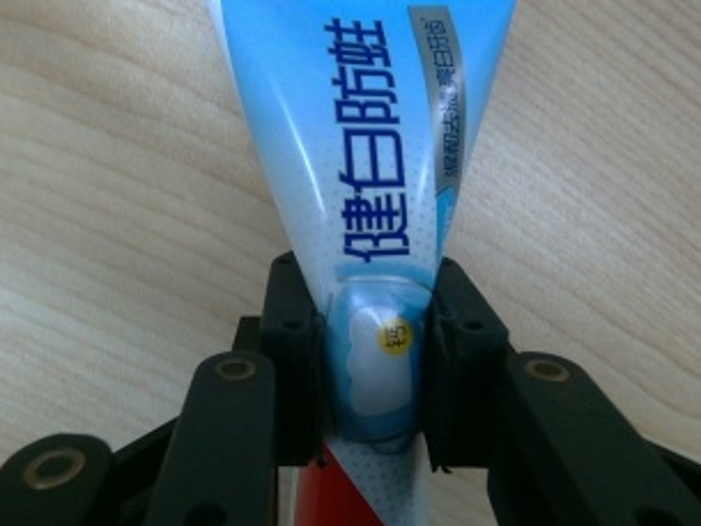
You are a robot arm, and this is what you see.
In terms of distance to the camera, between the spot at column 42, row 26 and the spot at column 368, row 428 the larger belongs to the spot at column 42, row 26.
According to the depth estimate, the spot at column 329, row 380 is 8 cm from the camera.
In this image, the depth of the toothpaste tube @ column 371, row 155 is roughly 7 cm.
